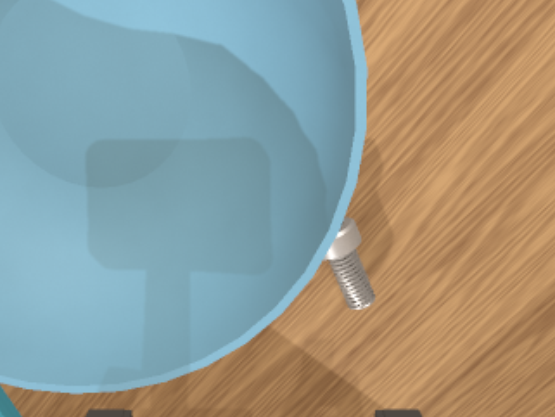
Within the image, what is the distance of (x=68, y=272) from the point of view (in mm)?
236

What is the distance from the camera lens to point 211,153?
236mm

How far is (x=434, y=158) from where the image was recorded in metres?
0.25

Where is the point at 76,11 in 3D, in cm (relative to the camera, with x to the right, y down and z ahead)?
(-6.9, -6.7, 22.2)

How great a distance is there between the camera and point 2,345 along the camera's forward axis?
212mm

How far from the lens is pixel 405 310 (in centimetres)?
26.7

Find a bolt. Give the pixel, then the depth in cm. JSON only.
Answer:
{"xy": [350, 267], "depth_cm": 24.5}

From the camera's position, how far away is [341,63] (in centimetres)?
18.5

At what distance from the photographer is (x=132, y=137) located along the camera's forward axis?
23.6 centimetres

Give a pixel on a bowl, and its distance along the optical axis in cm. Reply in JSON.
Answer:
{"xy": [40, 106], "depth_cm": 23.2}

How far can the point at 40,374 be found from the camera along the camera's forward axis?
20.5 centimetres
